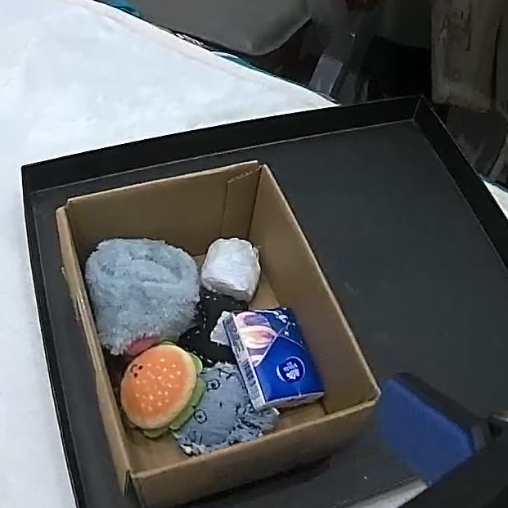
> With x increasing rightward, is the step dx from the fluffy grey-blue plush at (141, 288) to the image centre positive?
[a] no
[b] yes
[b] yes
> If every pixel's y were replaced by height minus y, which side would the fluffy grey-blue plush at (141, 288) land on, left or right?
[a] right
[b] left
[b] left
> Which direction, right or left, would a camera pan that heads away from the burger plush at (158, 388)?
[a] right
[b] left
[a] right
